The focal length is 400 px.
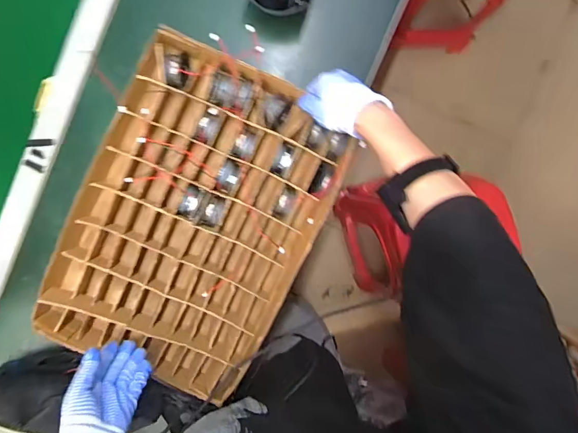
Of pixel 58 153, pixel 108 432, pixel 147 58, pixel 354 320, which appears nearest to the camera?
pixel 108 432

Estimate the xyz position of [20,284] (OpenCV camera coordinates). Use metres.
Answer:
(-0.420, 0.107, 0.608)

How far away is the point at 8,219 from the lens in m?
0.593

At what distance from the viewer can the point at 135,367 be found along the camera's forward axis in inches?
20.95

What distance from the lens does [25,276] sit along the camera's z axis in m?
0.607

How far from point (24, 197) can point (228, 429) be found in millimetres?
452

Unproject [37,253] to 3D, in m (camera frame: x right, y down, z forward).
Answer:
(-0.400, 0.058, 0.621)

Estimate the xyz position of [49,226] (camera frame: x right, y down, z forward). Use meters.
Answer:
(-0.384, 0.016, 0.627)

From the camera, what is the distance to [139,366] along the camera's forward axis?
0.534 m

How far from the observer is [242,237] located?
1.896 ft

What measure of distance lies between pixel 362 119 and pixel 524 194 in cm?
161.6

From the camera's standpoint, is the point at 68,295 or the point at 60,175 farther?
the point at 60,175

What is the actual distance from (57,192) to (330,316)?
1.029 meters

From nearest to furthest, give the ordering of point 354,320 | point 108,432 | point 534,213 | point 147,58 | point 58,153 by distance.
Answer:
1. point 108,432
2. point 147,58
3. point 58,153
4. point 354,320
5. point 534,213

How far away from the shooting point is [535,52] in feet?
5.468

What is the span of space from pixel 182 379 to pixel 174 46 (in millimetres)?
484

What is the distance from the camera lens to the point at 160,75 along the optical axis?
0.546 meters

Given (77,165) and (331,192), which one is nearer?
(331,192)

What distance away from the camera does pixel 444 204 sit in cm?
40.1

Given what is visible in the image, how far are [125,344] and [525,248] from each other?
1695 mm

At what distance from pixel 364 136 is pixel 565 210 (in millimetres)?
1485

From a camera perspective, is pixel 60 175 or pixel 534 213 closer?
pixel 60 175

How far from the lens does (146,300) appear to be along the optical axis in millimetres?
626
